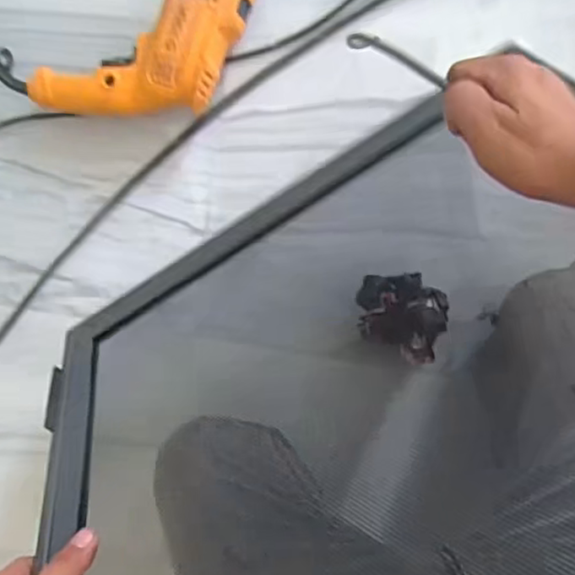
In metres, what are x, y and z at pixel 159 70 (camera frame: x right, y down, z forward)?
(-0.132, -0.223, 0.645)

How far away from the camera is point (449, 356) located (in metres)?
0.668

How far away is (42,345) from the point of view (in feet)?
2.471

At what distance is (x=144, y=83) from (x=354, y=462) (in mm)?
452

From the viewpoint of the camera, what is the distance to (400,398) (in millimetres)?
681

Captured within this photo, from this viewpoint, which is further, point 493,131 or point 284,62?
point 284,62

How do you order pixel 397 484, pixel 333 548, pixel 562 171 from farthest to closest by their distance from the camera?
pixel 397 484 → pixel 333 548 → pixel 562 171

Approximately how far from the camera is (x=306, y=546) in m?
0.520

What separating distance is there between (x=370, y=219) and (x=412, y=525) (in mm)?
316

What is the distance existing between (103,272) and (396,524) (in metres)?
0.419

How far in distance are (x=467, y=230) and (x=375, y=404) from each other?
0.206m

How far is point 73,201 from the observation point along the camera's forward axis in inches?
27.87

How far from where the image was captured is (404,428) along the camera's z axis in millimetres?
678

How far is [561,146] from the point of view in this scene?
33.7 centimetres

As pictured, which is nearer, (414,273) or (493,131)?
(493,131)

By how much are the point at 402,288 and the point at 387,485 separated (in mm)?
206

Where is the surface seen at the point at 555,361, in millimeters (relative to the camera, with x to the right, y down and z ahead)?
(215, 60, 527)

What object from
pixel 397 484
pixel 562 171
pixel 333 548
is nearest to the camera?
pixel 562 171

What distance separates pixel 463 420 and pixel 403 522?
0.394 ft

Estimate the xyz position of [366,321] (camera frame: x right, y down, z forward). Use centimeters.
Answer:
(8.3, 3.5, 67.7)

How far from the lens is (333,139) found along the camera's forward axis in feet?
2.350

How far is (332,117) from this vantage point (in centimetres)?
71.2
